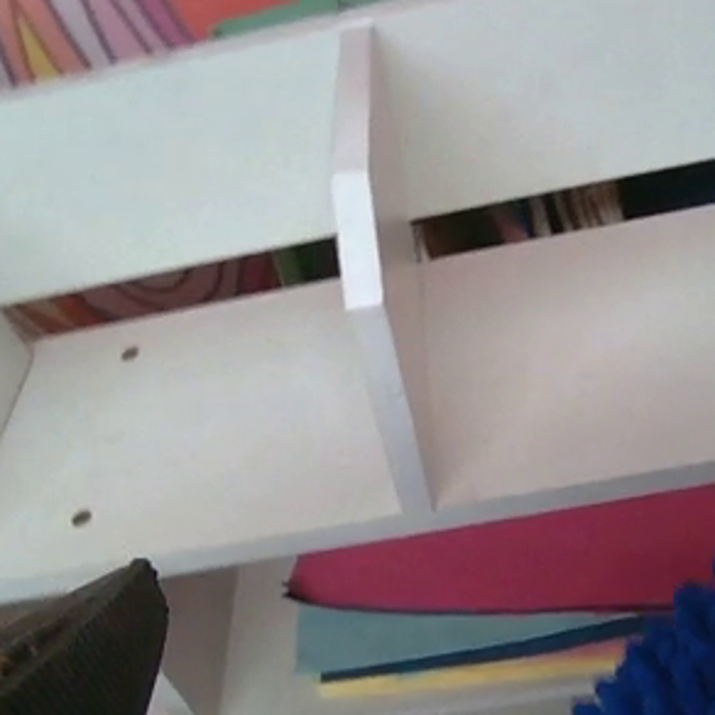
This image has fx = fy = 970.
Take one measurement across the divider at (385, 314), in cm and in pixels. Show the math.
Physical size ≈ 16.9 cm
Opposite edges: (345, 31), (414, 511)
Apparent size = √((414 - 345)² + (511 - 31)²) = 485 px
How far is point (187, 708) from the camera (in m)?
0.414
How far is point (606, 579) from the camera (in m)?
0.425
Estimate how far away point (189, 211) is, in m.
0.391
